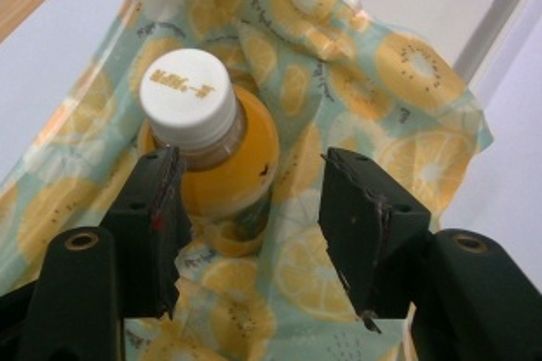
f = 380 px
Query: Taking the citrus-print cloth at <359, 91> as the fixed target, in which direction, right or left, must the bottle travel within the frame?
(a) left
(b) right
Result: b
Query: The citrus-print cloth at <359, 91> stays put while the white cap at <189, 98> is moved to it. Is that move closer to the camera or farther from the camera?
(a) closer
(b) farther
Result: b
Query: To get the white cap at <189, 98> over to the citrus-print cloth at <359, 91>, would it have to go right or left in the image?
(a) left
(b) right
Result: b
